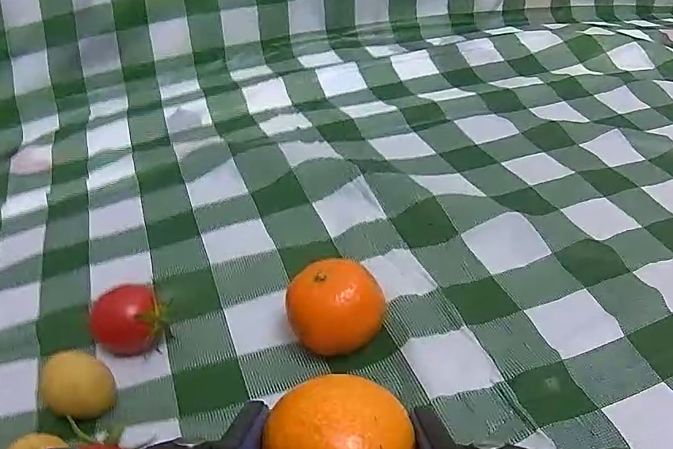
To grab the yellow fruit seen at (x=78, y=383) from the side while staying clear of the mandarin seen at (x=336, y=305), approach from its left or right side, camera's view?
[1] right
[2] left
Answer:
[2]
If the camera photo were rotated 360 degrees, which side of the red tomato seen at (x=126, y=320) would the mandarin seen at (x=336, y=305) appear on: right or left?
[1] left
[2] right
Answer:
[2]
